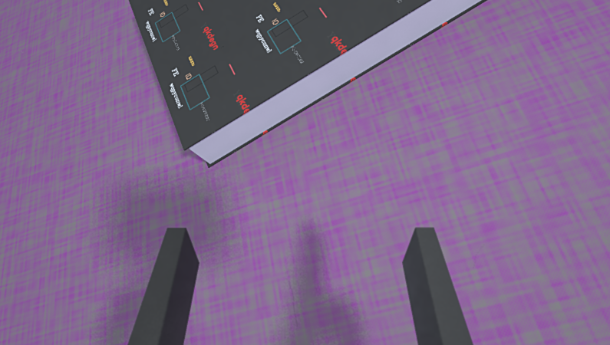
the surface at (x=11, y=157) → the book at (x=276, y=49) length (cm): 24
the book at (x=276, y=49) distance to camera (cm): 23
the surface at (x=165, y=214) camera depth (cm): 25
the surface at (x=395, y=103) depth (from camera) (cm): 23
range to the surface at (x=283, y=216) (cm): 22
